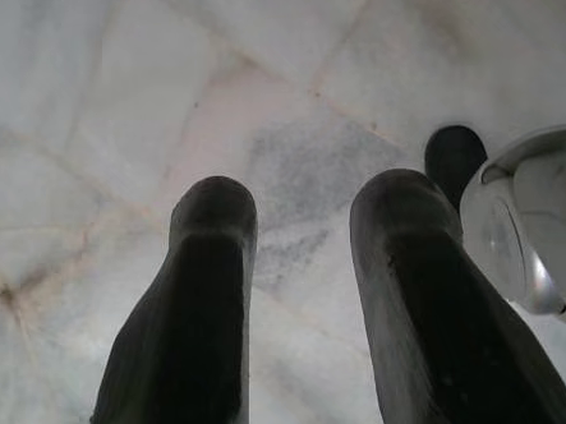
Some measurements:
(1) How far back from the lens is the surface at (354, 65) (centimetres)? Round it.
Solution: 58 cm
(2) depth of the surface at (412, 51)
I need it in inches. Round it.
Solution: 22 in
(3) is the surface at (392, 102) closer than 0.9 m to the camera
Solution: yes
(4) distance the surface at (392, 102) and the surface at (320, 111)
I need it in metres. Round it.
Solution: 0.08 m
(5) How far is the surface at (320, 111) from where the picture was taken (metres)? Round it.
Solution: 0.60 m
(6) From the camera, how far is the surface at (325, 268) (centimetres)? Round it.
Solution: 63 cm
